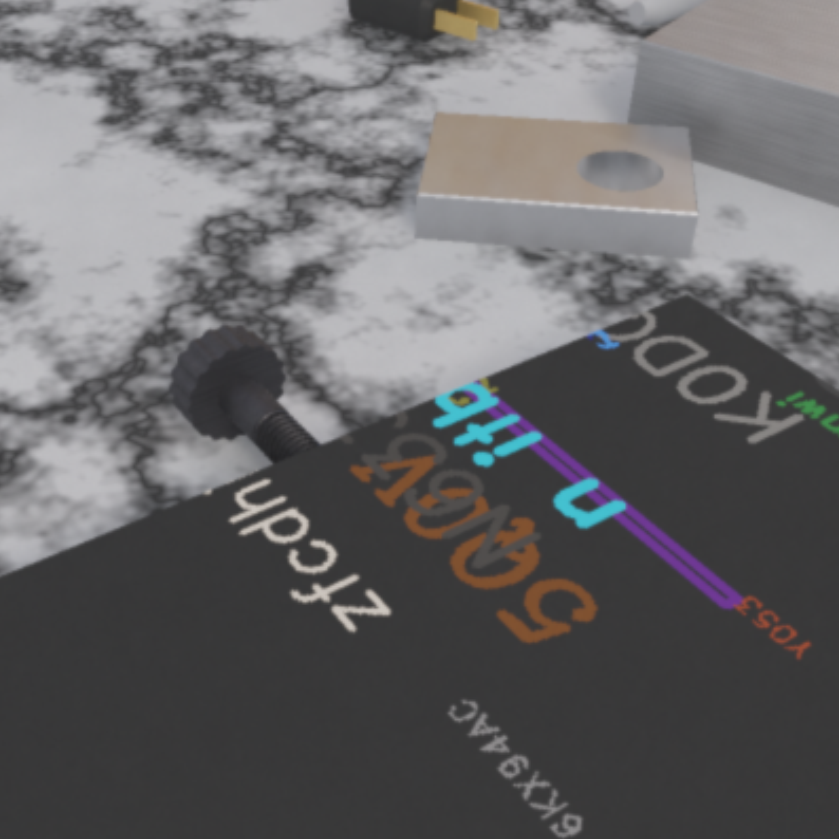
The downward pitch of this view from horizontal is 38°.
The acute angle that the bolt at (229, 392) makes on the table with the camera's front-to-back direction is 37°.
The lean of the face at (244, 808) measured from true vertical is 90°.
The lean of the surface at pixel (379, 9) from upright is 1°.
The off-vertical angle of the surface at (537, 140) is 90°.
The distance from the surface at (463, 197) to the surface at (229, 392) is 104 millimeters.
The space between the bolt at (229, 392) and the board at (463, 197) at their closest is 80 millimeters.
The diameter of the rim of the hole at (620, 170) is 23 millimeters.
